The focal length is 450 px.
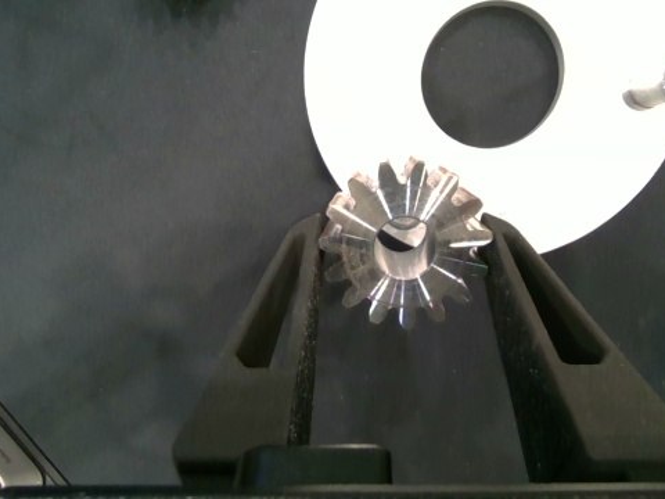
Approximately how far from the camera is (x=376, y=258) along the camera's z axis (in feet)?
0.361

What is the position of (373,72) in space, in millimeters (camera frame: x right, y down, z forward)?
(15, -65, 166)

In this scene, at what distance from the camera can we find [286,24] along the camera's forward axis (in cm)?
17.5

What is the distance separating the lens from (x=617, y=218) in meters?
0.168

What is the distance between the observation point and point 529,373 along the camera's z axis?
0.083 metres

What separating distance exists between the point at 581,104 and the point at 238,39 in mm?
132

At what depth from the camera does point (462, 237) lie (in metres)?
0.106

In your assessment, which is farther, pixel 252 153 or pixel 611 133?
pixel 252 153

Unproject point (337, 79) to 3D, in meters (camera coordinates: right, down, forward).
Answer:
(0.002, -0.063, 0.167)

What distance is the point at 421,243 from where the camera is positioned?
0.109m

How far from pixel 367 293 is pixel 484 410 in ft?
0.395

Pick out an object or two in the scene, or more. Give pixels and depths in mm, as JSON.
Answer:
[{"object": "white carrier disc", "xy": [366, 83], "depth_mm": 167}, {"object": "silvery planetary gear", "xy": [402, 248], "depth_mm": 110}]

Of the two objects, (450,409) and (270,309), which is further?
(450,409)

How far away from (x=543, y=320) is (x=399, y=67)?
0.112 meters

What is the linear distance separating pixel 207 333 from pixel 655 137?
0.201 m

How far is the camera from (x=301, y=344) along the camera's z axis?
8.1 cm

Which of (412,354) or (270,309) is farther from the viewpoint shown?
(412,354)

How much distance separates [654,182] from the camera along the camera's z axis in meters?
0.162
